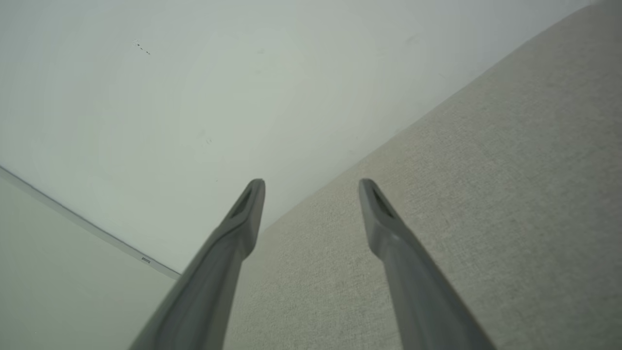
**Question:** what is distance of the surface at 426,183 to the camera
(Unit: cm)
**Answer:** 28 centimeters

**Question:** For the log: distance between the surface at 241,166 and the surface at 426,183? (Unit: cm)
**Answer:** 57 centimeters

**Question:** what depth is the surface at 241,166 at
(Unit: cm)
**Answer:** 73 centimeters

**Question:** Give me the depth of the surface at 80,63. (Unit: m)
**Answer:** 0.60 meters

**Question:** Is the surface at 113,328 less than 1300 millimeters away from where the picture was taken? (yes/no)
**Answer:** yes

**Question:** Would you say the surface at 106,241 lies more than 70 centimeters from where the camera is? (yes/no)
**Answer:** yes

